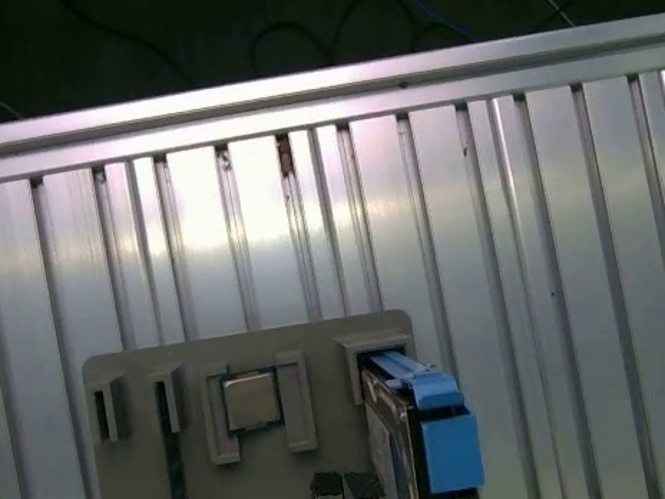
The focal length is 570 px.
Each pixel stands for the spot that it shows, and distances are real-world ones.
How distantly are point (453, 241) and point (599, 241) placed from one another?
9.9 centimetres

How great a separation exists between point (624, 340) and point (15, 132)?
421mm

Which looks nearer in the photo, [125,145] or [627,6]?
[125,145]

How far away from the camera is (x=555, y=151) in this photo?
38.8cm

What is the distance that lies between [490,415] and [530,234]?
12.1cm

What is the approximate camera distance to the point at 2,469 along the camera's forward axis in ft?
1.118

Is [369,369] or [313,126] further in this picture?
[313,126]

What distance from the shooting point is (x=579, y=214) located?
1.266 feet

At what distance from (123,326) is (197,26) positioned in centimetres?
102.6

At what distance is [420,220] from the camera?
38.1 cm

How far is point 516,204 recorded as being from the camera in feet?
1.256

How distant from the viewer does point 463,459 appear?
0.206m

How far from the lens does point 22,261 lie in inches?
13.90

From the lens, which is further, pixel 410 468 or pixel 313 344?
pixel 313 344

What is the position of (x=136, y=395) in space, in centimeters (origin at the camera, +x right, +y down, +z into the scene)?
(-12.1, 9.0, 34.3)

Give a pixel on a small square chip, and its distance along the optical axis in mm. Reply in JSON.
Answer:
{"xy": [250, 399], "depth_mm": 340}

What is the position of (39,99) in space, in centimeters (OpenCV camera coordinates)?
(-62.4, -31.9, 119.1)

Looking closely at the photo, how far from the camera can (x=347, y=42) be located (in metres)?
1.251
